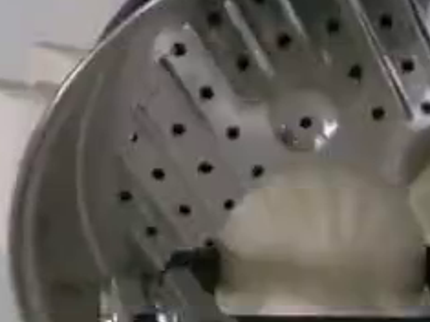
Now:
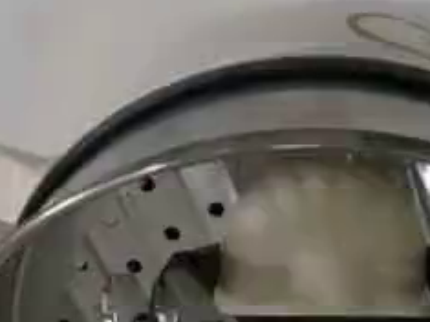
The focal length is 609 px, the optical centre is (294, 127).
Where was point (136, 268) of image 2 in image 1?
[180, 127]
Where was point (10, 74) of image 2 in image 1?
[31, 7]
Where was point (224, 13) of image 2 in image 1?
out of view
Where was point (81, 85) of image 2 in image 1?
[97, 7]
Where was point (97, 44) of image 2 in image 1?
out of view
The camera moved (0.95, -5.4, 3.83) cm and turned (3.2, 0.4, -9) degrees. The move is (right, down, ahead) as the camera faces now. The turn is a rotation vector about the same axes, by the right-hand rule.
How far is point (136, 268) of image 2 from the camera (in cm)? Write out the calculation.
Match in image 1: (180, 127)
Lens distortion: small
With the camera's turn undone = (180, 127) rotated by (-3.2, -0.4, 9) degrees = (174, 143)
Parallax in y = 143 - 268 = -125 px
Pixels from centre = 143 - 127 = 16 px
Depth = (focal length · move down - pixels from centre · move ahead) / parallax = (609 · (-5.4) - 16 · 3.83) / (-125) = (-3288.6 - 61.28) / (-125) = -3349.88 / (-125) = 26.8 cm
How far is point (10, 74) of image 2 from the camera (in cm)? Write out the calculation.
Match in image 1: (31, 7)
Lens distortion: small
With the camera's turn undone = (31, 7) rotated by (-3.2, -0.4, 9) degrees = (48, 2)
Parallax in y = 2 - 74 = -72 px
Pixels from centre = 2 - 127 = -125 px
Depth = (focal length · move down - pixels from centre · move ahead) / parallax = (609 · (-5.4) - (-125) · 3.83) / (-72) = (-3288.6 - (-478.75)) / (-72) = -2809.85 / (-72) = 39.0 cm
